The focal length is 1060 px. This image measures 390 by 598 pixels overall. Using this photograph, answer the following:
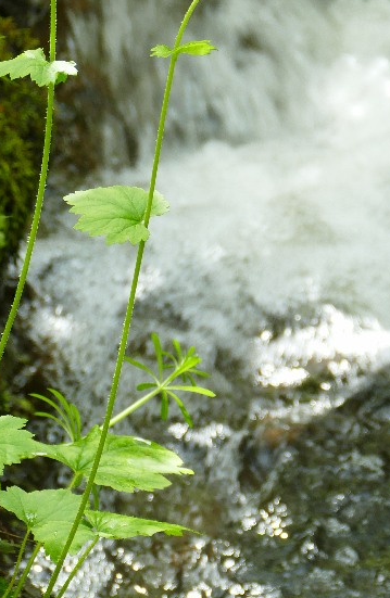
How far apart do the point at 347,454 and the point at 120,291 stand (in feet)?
3.38

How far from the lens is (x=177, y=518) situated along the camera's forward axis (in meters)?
3.01

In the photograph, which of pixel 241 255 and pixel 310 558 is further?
pixel 241 255

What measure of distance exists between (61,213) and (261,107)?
1.28 m

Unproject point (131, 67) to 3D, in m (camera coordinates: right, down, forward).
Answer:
(-0.27, -1.00, 4.54)

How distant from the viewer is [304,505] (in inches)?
119

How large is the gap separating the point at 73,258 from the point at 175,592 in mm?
1467

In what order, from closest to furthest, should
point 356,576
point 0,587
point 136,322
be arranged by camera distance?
point 0,587, point 356,576, point 136,322

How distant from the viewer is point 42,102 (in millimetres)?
4070

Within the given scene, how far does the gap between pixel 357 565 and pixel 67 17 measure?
269 centimetres

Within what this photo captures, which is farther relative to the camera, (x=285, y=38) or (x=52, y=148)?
(x=285, y=38)

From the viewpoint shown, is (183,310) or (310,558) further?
(183,310)

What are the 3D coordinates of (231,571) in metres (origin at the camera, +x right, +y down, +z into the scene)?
(0.10, 0.71, 2.81)

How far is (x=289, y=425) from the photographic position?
3266 millimetres

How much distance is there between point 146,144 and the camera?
4.49 metres

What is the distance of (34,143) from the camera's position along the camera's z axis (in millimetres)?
3839

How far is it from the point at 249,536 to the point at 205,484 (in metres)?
0.24

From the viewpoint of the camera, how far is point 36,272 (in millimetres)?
3768

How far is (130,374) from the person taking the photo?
3417 millimetres

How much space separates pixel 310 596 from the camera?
2.72m

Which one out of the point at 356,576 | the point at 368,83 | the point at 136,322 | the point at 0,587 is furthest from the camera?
the point at 368,83

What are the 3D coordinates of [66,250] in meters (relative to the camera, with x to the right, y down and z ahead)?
(-0.47, -0.18, 3.91)

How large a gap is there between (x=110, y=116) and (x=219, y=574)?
222 centimetres
